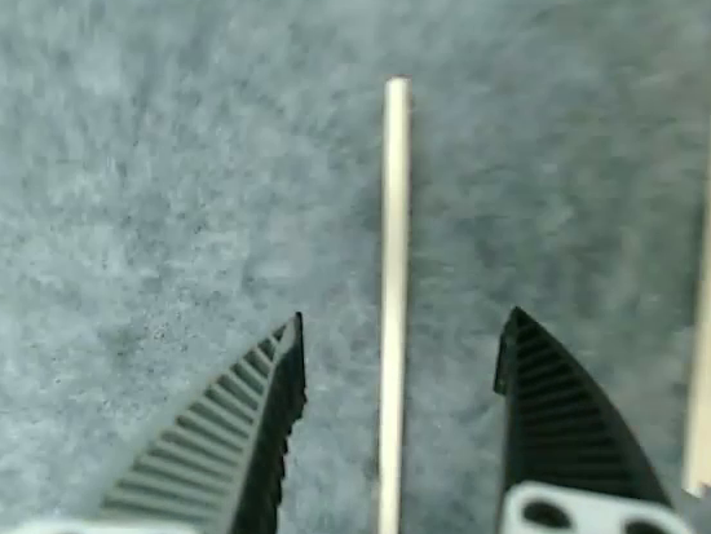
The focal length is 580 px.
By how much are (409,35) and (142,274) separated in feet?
0.322

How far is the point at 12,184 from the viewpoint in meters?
0.160

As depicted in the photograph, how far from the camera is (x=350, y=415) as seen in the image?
0.571 ft

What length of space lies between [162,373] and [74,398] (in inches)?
1.05

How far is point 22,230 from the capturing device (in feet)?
0.534

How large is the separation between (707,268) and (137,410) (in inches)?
6.68

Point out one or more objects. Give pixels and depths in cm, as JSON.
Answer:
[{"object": "single chopstick", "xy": [393, 274], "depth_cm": 16.4}]

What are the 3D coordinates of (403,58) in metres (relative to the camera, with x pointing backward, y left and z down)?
(-0.155, -0.013, -0.055)

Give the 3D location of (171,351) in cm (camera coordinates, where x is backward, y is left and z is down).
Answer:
(-17.0, 5.3, 2.4)

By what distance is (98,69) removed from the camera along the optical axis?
15.5cm

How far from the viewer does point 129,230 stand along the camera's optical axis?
163 millimetres

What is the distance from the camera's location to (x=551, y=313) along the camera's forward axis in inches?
6.61

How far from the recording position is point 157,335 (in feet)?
0.556

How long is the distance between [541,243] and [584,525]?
4.06 inches

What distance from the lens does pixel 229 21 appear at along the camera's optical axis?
15.2 centimetres
